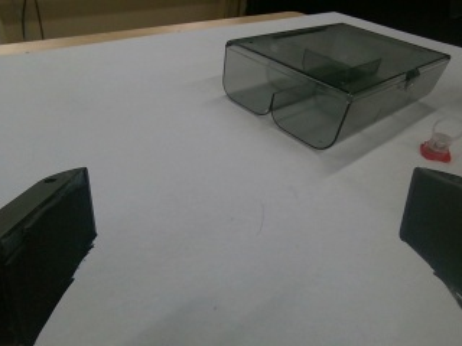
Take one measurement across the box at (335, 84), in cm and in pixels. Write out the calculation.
True span ~ 20.2 cm
Endpoints: (233, 100), (443, 69)
Span in the image = sqrt((443 - 233)**2 + (100 - 69)**2) = 212 px
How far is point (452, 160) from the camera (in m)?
0.24
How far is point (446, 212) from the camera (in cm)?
7.8
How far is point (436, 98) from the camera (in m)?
0.34
